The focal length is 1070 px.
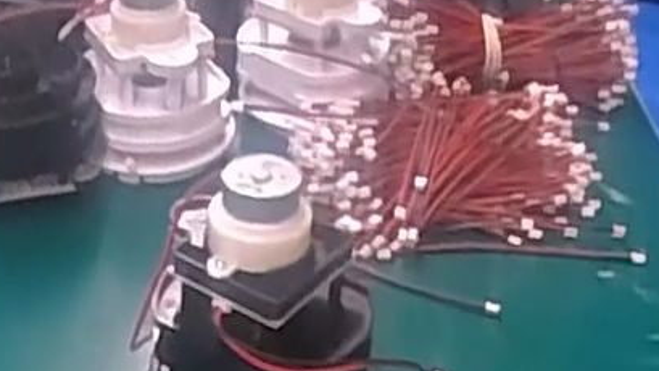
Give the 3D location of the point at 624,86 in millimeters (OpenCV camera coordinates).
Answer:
(143, -48, 524)

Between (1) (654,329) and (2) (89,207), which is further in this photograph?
(2) (89,207)

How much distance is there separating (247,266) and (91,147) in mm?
147

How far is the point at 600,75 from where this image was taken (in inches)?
20.67

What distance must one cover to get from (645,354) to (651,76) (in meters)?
0.603

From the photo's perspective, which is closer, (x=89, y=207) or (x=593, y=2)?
(x=89, y=207)

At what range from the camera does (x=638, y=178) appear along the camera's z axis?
0.480 meters

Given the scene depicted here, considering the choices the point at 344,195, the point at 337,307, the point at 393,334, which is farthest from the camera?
the point at 344,195

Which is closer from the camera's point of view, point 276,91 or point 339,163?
point 339,163

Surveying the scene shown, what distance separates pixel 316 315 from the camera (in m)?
0.345

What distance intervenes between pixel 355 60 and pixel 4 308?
0.607ft

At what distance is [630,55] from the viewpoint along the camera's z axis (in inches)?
20.43

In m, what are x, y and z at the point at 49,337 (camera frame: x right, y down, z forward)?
(-0.101, 0.055, 0.383)

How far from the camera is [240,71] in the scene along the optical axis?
0.486 metres

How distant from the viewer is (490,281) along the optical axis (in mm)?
417

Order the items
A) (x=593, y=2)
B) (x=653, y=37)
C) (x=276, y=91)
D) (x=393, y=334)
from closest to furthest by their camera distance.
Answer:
(x=393, y=334) → (x=276, y=91) → (x=593, y=2) → (x=653, y=37)

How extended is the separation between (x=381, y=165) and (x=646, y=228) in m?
0.114

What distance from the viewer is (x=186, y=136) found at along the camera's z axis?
44.5cm

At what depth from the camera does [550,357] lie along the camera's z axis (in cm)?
38.7

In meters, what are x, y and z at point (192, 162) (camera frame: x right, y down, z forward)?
(-0.058, -0.010, 0.453)

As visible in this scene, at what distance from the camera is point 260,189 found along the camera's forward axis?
0.310 m

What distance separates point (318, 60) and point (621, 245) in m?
0.149

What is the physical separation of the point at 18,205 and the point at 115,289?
0.054m
